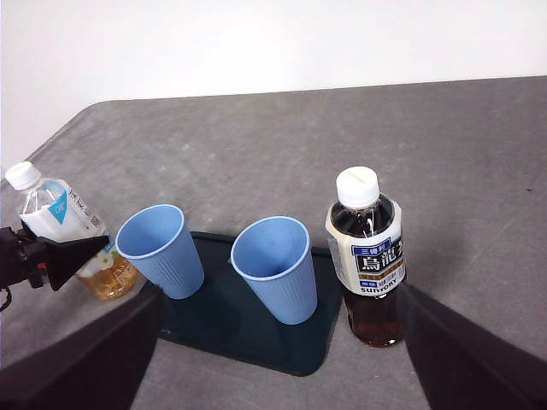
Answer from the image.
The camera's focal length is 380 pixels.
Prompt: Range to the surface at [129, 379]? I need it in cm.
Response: It's 10.0 centimetres away.

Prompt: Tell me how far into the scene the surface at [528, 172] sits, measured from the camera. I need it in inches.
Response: 20.3 inches or so.

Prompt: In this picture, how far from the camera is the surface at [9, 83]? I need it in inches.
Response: Maybe 42.2 inches.

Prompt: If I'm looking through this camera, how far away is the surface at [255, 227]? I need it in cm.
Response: Estimated at 41.8 centimetres.

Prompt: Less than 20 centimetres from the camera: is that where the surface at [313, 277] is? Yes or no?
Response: no

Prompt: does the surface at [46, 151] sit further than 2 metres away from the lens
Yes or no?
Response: no

